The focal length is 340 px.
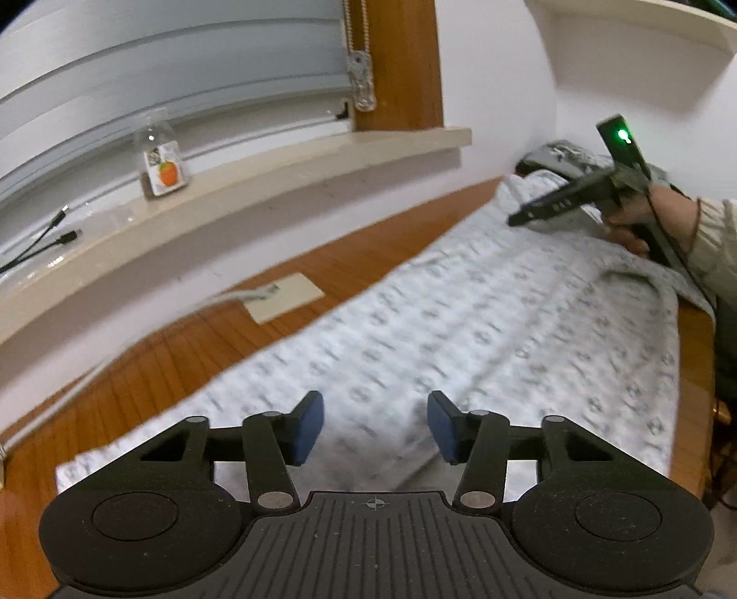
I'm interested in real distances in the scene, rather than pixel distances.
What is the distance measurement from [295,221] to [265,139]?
5.19 inches

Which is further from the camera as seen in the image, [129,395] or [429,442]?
[129,395]

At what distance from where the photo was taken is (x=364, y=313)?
0.27 metres

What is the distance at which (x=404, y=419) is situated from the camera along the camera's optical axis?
18.2 centimetres

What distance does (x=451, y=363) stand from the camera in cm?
21.4

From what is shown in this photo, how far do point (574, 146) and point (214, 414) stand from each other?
3.001 ft

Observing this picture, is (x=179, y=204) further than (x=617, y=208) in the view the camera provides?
No

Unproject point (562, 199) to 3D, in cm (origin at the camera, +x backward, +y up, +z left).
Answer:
(-31.8, 12.4, -20.1)

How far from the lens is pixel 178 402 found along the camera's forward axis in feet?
0.70

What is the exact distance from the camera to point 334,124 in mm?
446

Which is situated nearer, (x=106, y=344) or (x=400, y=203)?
(x=106, y=344)

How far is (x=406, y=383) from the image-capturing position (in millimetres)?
204

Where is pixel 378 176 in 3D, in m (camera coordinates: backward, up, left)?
(-0.424, 0.181, -0.002)

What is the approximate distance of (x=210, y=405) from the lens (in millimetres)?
192

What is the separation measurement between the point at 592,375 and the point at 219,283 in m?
0.34

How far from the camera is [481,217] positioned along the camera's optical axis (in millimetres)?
383

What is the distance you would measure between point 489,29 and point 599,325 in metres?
0.58

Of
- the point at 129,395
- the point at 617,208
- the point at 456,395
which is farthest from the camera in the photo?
the point at 617,208

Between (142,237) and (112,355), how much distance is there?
0.13 meters

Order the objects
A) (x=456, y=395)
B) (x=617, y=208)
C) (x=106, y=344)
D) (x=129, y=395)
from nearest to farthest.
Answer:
(x=456, y=395)
(x=129, y=395)
(x=106, y=344)
(x=617, y=208)

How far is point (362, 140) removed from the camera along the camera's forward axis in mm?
372

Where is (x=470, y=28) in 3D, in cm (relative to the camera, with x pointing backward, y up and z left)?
(-41.2, 48.1, -15.8)

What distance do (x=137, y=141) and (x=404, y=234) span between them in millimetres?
319
